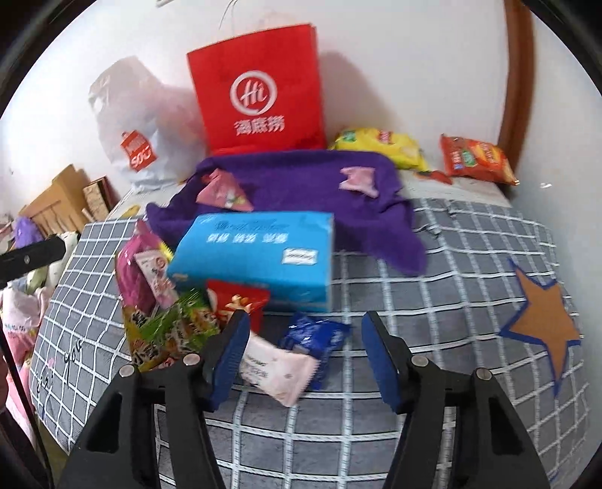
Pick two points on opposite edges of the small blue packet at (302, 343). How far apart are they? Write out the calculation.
Physical size ≈ 4.3 cm
Opposite edges: (284, 334), (330, 358)
Apparent size = √((330 − 284)² + (358 − 334)²) = 52 px
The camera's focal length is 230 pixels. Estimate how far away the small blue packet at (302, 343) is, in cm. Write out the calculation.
Depth = focal length × physical size ÷ apparent size = 230 × 4.3 ÷ 52 = 19.0 cm
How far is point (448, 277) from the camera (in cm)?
22.1
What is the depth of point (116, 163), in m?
0.386
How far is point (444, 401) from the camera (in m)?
0.049
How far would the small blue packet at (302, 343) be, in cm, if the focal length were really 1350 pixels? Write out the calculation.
Depth = focal length × physical size ÷ apparent size = 1350 × 4.3 ÷ 52 = 111.6 cm
